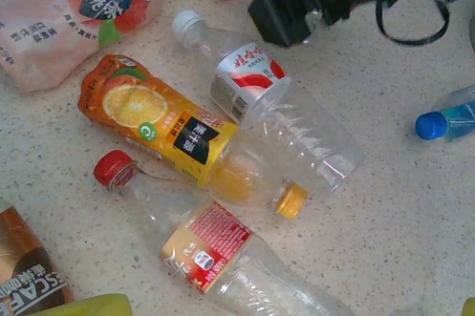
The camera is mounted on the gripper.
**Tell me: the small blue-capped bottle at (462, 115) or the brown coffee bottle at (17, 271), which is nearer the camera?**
brown coffee bottle

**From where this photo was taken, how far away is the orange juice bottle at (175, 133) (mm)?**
297

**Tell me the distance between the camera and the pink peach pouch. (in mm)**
313

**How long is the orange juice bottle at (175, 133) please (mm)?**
202

